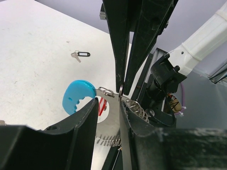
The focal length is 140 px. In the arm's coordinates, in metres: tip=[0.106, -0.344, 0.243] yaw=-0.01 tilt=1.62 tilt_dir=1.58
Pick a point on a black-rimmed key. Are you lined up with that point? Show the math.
Black-rimmed key: at (81, 54)
Going straight down, the gripper lands at: (85, 159)
Error right in the picture ≈ -0.071 m
Error up in the picture ≈ 0.353 m
Picture right, in the arm's axes = (cos(yaw), sin(yaw)) = (cos(-0.01), sin(-0.01)) = (1.000, -0.010)
Picture up, in the arm's axes = (-sin(yaw), cos(yaw)) = (0.010, 1.000)
Move = error right * picture right + error up * picture up = -0.071 * (1.000, -0.010) + 0.353 * (0.010, 1.000) = (-0.067, 0.354) m
Goal = tip + move = (0.106, -0.344) + (-0.067, 0.354) = (0.039, 0.010) m
Length of the move = sqrt((-0.067)^2 + 0.354^2) = 0.360 m
Lined up (within 0.02 m)? 0.360 >= 0.02, so no
